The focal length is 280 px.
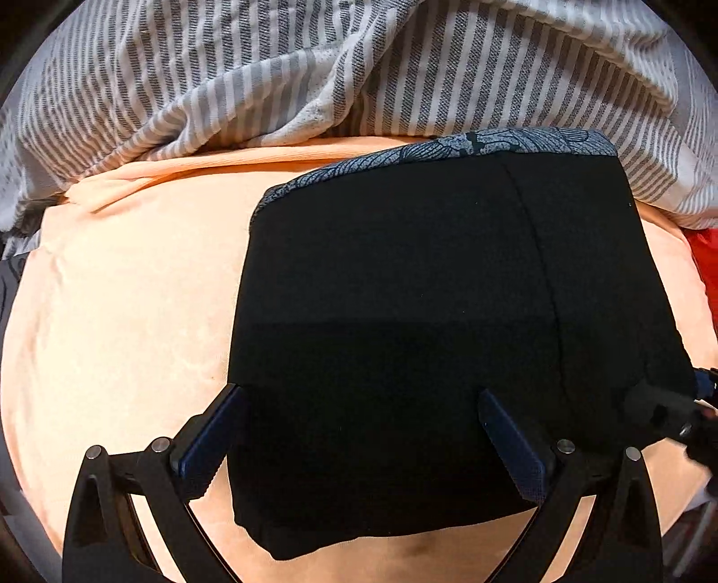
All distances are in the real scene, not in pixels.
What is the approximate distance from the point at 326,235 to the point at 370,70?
4.44 inches

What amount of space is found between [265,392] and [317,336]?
33 millimetres

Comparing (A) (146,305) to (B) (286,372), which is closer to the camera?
(B) (286,372)

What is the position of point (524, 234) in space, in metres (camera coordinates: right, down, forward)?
(0.069, -0.030, 0.100)

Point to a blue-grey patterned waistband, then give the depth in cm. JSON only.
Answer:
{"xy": [449, 150], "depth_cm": 11.1}

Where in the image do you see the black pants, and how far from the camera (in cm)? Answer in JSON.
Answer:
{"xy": [404, 314], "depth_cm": 10.4}

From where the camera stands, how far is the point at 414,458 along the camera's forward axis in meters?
0.091

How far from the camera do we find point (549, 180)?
0.099 metres

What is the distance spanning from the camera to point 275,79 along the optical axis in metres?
0.136

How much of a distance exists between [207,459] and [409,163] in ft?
0.472

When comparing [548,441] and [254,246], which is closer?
[548,441]

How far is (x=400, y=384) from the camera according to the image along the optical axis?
99mm

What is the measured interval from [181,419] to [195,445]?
105mm

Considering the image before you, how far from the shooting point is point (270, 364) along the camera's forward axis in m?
0.109

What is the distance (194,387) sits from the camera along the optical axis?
0.481 feet

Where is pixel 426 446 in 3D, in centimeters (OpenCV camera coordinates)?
(2.4, 5.2, 9.1)

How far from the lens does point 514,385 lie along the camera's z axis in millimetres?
89

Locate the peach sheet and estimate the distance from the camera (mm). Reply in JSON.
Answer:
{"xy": [126, 292], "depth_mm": 157}

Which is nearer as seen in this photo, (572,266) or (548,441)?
(548,441)

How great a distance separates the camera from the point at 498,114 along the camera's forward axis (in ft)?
0.496
